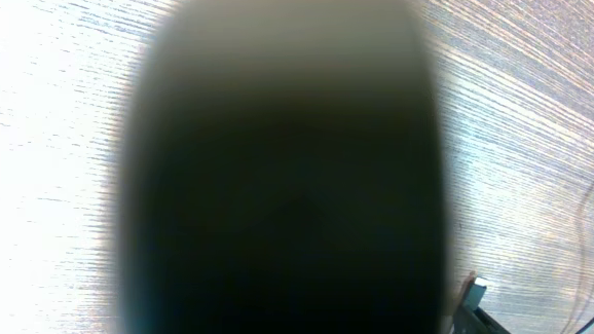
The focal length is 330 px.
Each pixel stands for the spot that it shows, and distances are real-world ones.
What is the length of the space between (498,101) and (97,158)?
215 mm

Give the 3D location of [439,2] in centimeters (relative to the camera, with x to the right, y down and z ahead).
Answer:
(7.0, -8.1, 16.2)

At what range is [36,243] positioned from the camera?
147 mm

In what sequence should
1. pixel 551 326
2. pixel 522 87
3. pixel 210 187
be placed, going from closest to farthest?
pixel 210 187 < pixel 522 87 < pixel 551 326

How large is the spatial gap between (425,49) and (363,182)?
77mm

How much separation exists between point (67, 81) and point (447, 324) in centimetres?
29.3

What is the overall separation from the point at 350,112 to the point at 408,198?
70 mm

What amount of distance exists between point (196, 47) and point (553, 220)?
0.945 feet

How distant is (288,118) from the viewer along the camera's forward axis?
6.32 inches

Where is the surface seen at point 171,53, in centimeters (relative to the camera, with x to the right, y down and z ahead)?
(-5.1, -4.6, 13.6)

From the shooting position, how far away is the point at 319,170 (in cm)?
17.6

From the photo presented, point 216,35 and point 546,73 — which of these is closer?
point 216,35

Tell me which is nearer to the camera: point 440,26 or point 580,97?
point 440,26

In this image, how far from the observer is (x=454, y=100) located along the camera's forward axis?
0.186 m

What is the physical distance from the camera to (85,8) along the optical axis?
0.123 meters

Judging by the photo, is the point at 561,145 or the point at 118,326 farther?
the point at 561,145

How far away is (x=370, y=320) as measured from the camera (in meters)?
0.230

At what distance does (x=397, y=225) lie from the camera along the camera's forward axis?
207 mm

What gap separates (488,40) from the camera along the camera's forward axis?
0.586 ft

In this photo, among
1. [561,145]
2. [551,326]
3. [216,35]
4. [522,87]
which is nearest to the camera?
[216,35]

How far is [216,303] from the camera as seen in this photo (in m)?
0.185

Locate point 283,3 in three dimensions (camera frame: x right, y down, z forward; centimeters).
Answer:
(-0.6, -6.9, 14.2)

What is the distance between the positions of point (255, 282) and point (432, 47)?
6.23 inches
